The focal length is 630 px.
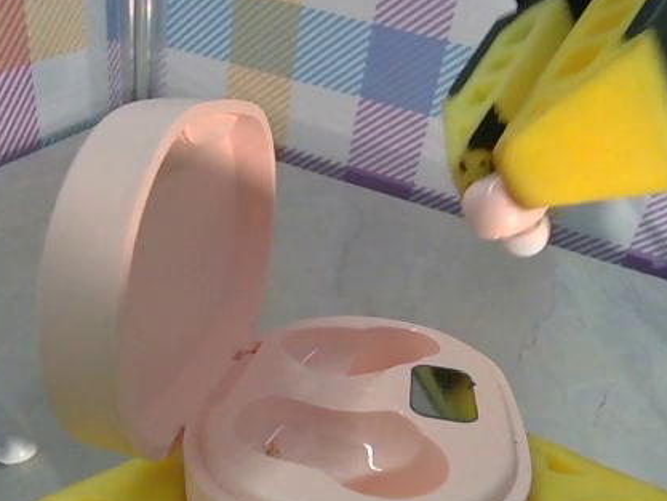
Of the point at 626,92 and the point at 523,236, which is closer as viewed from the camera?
the point at 626,92

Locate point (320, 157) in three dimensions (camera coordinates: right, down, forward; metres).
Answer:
(-0.016, -0.119, 0.804)

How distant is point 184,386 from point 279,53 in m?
0.730

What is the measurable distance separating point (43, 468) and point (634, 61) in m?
0.351

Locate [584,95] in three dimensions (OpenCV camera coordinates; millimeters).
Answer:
(50, -31, 122)

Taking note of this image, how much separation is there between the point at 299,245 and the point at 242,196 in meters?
0.489

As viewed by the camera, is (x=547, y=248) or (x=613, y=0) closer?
(x=613, y=0)

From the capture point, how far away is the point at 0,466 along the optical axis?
0.345 meters

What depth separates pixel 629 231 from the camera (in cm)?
70.7

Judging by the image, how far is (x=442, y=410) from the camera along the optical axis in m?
0.075

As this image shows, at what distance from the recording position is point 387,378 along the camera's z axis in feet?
0.272

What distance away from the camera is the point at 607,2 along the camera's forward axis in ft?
0.461

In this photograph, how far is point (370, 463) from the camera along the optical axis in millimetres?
69

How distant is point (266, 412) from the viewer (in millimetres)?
74

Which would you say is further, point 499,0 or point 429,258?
point 499,0

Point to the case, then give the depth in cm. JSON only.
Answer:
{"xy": [355, 471], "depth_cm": 6.7}

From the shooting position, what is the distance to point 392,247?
1.998 feet
